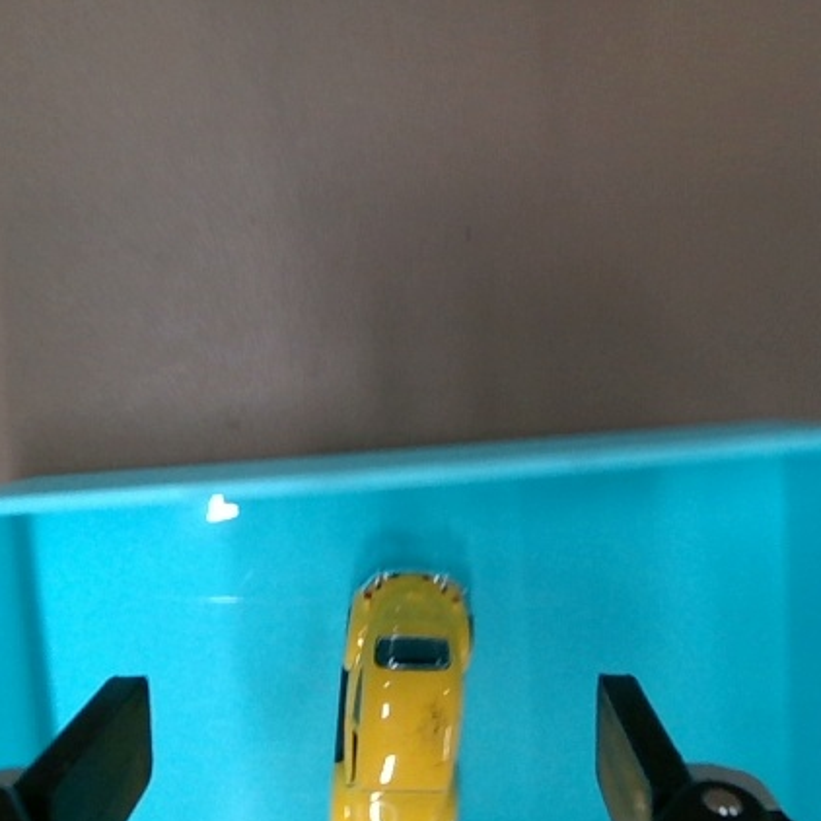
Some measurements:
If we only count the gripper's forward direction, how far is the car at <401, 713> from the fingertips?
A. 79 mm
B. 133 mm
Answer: A.
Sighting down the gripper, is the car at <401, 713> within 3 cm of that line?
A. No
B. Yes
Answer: A.
